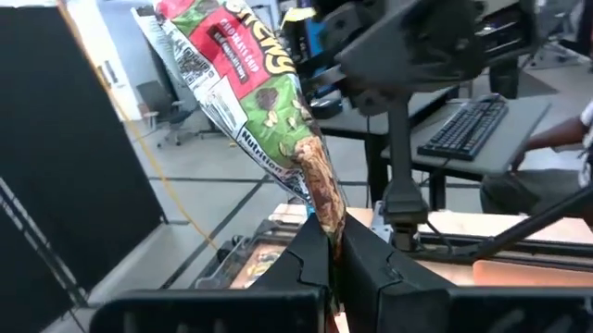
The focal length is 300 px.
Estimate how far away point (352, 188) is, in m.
2.550
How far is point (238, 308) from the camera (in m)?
0.035
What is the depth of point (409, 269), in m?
0.064
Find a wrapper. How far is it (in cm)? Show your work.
Position in the image: (233, 60)
Endpoints: (233, 139), (302, 97)
Span in the image = sqrt((302 - 233)^2 + (139 - 97)^2) = 81 px
Physical span: about 2.6 cm
Depth = focal length * physical span / span in the image = 300 * 2.6 / 81 = 9.6 cm
